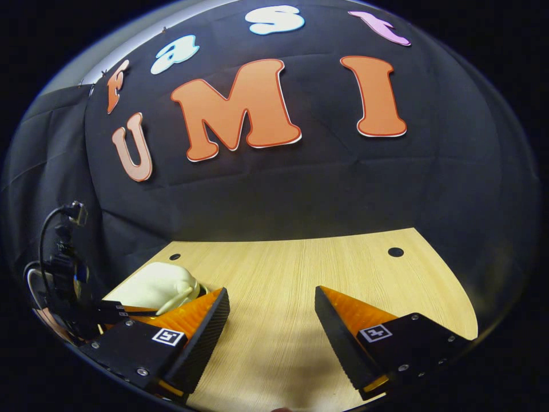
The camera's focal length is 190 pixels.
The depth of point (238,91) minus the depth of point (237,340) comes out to 10.9 cm.
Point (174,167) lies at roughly 53.6 cm from the camera.
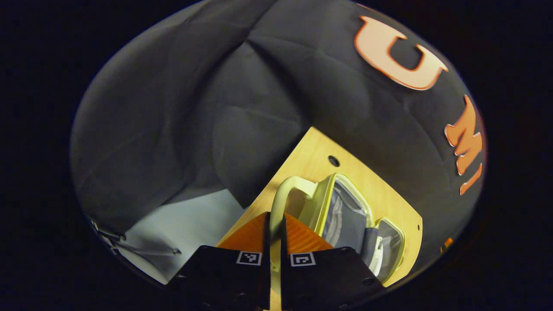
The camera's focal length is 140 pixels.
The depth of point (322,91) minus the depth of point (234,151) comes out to -22.6 cm.
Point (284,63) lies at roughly 39.4 cm from the camera.
